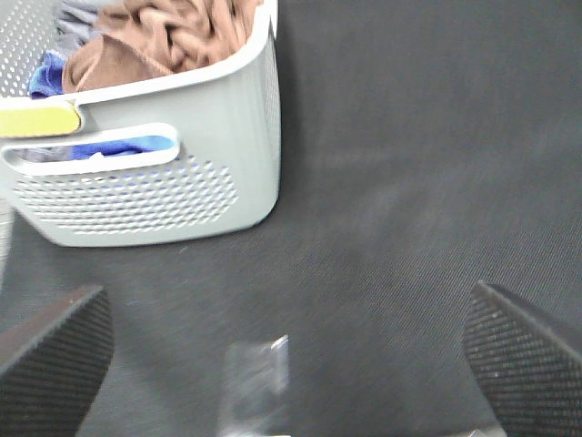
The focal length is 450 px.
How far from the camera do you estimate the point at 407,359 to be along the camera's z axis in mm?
350

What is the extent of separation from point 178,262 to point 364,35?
39.5 cm

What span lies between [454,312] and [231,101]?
0.802 ft

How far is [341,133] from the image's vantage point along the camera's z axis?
1.652ft

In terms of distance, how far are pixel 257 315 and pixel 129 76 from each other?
0.249 metres

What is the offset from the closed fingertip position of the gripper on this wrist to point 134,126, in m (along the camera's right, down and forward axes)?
(-0.101, -0.079, 0.174)

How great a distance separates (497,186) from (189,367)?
32.8 centimetres

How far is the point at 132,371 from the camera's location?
36.4 centimetres

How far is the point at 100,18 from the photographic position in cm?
52.6

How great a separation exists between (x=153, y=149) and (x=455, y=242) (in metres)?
0.282

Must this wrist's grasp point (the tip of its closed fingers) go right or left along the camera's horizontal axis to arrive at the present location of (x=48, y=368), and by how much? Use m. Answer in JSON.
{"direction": "left", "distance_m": 0.048}

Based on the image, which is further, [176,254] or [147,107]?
[176,254]

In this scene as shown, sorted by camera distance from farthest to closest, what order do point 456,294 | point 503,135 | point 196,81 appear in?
point 503,135 > point 456,294 > point 196,81

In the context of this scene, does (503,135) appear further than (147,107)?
Yes

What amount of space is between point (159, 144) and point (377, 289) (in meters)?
0.224

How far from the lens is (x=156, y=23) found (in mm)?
456

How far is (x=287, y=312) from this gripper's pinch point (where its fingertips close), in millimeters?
268

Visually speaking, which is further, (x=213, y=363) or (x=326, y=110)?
(x=326, y=110)

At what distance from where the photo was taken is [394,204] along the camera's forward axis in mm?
438

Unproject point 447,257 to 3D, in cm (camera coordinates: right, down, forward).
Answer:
(14.0, 5.2, 39.9)

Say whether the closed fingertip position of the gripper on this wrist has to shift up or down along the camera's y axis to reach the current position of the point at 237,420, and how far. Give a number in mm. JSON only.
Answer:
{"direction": "down", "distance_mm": 132}

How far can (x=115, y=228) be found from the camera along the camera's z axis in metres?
0.400

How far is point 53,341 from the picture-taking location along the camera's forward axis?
92mm

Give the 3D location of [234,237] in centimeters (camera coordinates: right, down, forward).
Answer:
(-5.3, 3.7, 43.2)

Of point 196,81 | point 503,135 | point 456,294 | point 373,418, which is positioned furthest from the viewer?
point 503,135

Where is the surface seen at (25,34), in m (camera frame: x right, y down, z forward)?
(-0.271, -0.169, 0.466)

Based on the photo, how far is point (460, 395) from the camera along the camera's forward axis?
1.089ft
